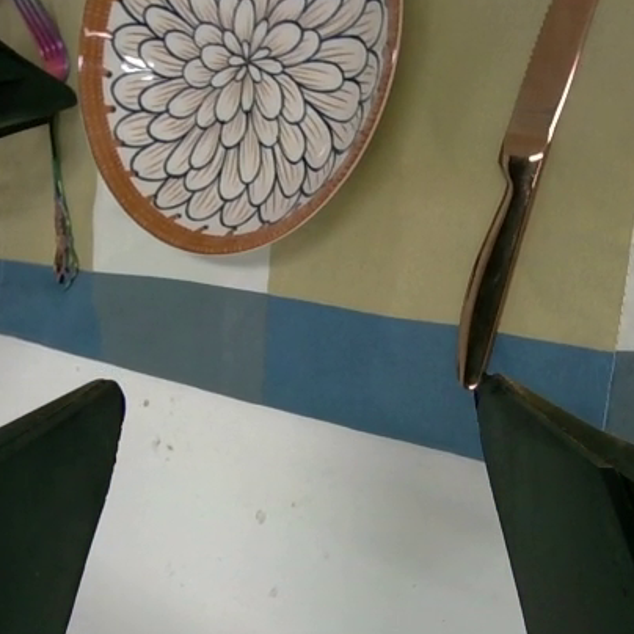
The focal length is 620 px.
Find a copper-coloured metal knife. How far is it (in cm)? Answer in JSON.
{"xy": [553, 66], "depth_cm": 25.6}
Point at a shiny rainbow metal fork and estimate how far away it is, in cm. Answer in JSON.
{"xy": [40, 22], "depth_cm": 41.8}
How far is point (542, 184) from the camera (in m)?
0.262
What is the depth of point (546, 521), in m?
0.104
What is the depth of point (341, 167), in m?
0.280
